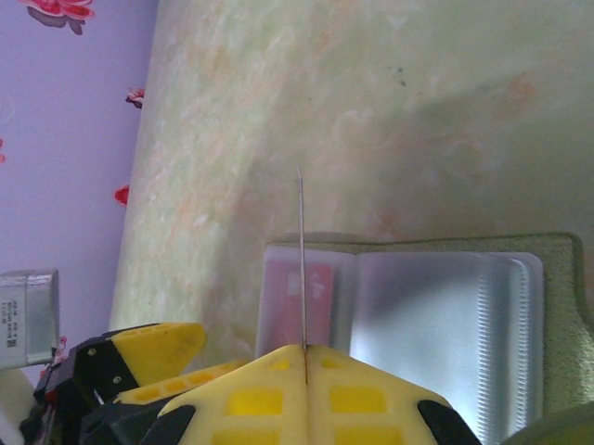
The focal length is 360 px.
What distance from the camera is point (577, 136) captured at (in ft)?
0.333

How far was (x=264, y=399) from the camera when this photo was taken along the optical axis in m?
0.072

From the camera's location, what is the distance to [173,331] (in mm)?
260

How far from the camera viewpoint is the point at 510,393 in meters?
0.101

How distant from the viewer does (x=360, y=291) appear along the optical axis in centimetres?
14.3

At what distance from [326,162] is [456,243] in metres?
0.084

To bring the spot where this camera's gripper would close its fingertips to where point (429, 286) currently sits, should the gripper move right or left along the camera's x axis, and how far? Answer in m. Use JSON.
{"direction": "right", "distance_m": 0.042}

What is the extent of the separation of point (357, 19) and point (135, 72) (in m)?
0.573

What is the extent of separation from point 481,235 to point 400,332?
1.69 inches

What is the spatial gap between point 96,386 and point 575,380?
258 millimetres

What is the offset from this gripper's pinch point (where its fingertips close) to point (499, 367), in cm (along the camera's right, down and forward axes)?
(5.6, 0.5, 1.0)

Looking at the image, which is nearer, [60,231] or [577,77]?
[577,77]

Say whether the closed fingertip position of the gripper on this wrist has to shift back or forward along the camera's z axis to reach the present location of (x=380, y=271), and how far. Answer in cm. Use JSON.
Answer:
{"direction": "forward", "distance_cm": 4.4}

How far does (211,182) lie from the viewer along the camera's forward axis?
30.3 cm

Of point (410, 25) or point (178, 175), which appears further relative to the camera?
point (178, 175)

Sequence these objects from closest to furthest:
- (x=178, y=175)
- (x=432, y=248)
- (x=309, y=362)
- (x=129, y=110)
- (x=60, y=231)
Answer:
(x=309, y=362), (x=432, y=248), (x=178, y=175), (x=60, y=231), (x=129, y=110)

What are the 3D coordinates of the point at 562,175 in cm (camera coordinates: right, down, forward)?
(7.6, -1.4, 10.3)

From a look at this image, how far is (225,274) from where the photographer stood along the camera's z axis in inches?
10.23

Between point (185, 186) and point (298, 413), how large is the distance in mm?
318

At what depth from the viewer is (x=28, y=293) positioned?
16.6cm

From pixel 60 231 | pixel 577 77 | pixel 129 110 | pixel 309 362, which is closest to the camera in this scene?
pixel 309 362

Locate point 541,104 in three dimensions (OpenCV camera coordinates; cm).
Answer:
(7.5, -3.7, 11.0)

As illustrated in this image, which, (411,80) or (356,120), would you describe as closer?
(411,80)

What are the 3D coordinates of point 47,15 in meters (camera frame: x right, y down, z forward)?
(-0.391, -0.323, 0.555)

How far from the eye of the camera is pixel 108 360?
23.9 cm

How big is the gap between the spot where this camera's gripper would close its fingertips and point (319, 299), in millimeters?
69

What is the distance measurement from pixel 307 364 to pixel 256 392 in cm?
1.3
